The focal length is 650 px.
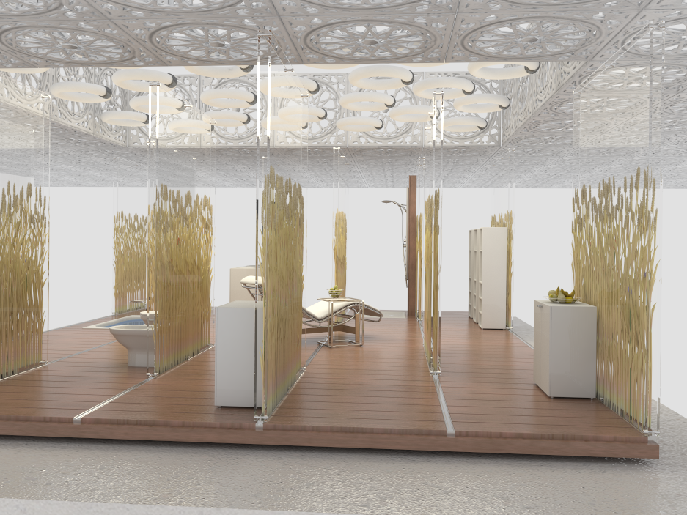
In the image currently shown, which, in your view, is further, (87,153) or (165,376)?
(87,153)

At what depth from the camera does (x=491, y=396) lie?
5157mm

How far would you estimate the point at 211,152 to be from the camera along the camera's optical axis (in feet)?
23.9

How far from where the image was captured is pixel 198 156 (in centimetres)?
682

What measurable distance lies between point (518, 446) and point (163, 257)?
345 centimetres

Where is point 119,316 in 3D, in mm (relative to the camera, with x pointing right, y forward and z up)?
(-3605, 10498, -957)

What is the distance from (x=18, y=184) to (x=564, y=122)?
634cm

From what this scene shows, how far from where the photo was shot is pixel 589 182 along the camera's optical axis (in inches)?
209

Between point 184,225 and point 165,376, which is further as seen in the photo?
point 184,225

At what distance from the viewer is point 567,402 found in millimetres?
4995

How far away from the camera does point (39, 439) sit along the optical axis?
447 cm

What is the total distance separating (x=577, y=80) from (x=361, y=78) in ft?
7.23

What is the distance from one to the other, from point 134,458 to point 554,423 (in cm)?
275

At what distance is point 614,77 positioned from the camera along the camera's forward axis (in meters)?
4.73

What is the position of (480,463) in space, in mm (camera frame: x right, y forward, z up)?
(854, 4066, -1283)

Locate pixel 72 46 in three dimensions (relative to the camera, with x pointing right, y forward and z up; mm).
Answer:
(-2216, 5305, 1730)

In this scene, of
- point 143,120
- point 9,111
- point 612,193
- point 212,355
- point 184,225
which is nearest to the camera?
point 612,193

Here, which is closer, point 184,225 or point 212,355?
point 184,225

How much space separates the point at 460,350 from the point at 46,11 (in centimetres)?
529

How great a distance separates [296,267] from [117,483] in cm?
236

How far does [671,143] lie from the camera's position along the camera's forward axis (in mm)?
9818

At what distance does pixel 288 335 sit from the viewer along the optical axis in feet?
16.9

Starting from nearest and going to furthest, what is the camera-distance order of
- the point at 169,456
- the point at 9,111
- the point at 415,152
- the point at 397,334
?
the point at 169,456 < the point at 9,111 < the point at 397,334 < the point at 415,152
